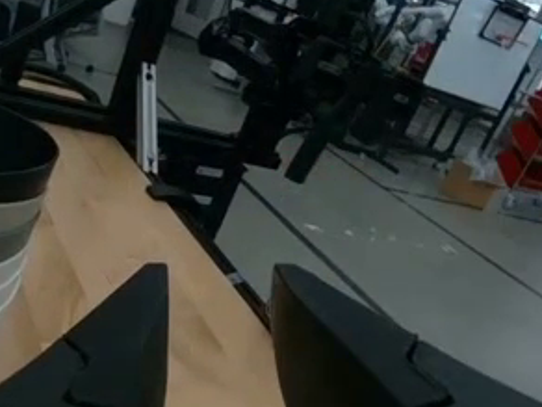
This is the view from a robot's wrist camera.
Query: When you look at this picture and think about how far things are from the camera, which would you say is nearer, the spot at [481, 277] or the spot at [19, 56]?
Result: the spot at [19, 56]
Query: What's the length of the vector from the spot at [19, 56] to the spot at [535, 296], in meters?
Result: About 3.91 metres, straight-line.
Query: quick q: the spot at [535, 296] under 2 metres from the cam?
Result: No.
Query: the spot at [348, 246] or the spot at [385, 188] nearer to camera
Result: The spot at [348, 246], by the look of it.
Query: Does the spot at [117, 376] fall at a range of less than 0.1 metres from the camera?
Result: Yes.
